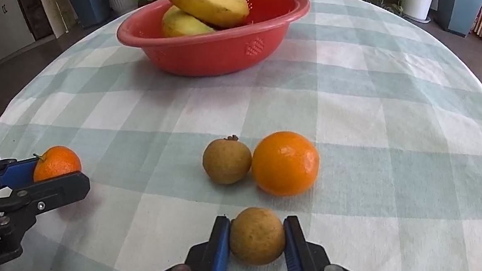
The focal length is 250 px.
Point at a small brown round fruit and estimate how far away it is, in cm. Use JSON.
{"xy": [255, 234], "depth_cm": 10.5}
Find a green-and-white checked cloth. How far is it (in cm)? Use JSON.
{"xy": [420, 193], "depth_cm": 13.8}
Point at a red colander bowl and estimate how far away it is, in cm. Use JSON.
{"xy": [232, 49], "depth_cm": 18.7}
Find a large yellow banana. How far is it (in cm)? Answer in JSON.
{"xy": [223, 8], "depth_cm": 18.7}
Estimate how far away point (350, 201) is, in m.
0.14
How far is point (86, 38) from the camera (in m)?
0.36
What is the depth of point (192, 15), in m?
0.18
